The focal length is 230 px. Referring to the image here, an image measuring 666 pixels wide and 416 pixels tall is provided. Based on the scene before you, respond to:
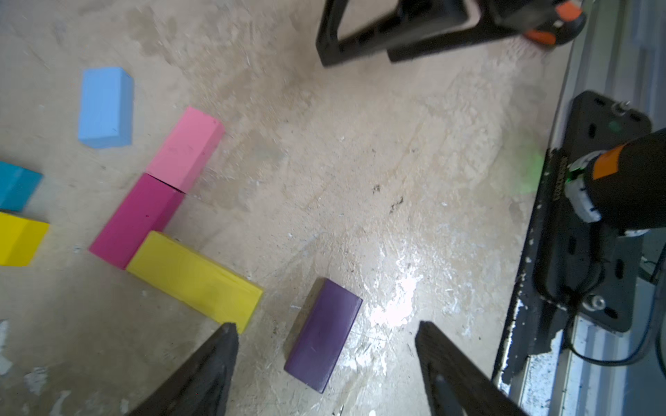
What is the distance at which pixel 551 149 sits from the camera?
0.222 metres

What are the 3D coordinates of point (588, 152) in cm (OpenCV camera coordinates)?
(23.4, -4.5, 21.1)

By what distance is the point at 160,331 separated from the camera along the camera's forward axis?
16.2cm

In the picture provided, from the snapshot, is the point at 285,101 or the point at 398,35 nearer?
the point at 398,35

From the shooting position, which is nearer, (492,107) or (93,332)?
(93,332)

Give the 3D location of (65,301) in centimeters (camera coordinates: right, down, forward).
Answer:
(-18.6, 6.3, 16.2)

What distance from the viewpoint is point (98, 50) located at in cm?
21.2

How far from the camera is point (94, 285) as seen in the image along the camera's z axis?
6.54 inches

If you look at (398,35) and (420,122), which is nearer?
(398,35)

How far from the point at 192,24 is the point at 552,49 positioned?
1.240ft

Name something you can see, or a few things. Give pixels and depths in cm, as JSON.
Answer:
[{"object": "long yellow block", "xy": [194, 277], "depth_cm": 15.9}, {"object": "magenta block", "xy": [137, 219], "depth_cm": 16.4}, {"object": "pink block", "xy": [186, 148], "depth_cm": 17.9}, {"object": "purple block", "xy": [322, 339], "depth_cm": 15.5}]

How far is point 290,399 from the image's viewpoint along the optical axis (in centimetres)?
15.8

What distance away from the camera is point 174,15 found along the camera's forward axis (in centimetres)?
22.7

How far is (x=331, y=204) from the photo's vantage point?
7.62 inches

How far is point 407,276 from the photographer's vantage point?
7.26 inches

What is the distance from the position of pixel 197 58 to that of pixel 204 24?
0.125 ft

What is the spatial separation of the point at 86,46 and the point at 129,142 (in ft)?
0.349

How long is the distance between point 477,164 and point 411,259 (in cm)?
10.6
